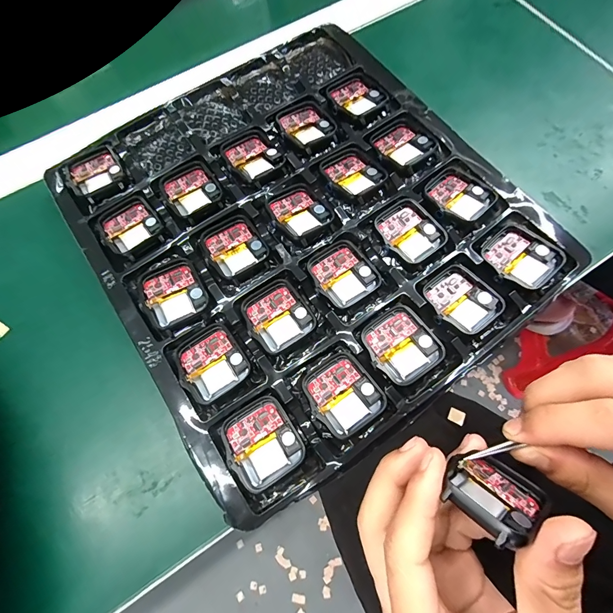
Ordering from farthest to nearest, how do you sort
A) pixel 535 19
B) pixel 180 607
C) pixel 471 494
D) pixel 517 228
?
pixel 180 607 → pixel 535 19 → pixel 517 228 → pixel 471 494

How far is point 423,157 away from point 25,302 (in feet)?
1.000

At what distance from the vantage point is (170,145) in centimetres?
25.7

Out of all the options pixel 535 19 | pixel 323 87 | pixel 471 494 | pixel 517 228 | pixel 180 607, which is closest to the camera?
pixel 471 494

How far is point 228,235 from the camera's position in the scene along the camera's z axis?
0.744 feet

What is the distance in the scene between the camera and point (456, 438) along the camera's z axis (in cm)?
32.5

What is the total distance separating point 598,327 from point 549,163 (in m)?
0.998

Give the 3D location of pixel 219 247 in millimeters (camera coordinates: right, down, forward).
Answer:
(-59, -40, 223)

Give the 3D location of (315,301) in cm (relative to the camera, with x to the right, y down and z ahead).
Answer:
(0.6, -0.4, 21.8)

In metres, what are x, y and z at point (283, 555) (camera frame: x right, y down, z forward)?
(-0.055, 0.590, 0.785)

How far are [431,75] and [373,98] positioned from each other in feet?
0.281

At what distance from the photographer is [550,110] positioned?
285mm

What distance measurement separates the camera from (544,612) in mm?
124

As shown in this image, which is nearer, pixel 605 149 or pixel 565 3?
pixel 605 149

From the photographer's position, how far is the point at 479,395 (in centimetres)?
90.0

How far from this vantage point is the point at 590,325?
0.991 meters

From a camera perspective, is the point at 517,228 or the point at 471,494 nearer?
the point at 471,494

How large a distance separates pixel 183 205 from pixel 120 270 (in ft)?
0.202

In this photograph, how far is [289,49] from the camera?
0.286 meters

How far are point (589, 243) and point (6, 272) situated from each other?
1.425ft

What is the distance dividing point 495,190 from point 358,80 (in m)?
0.138

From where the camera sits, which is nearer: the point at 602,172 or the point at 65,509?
the point at 65,509

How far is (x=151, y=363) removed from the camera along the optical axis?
0.650 ft
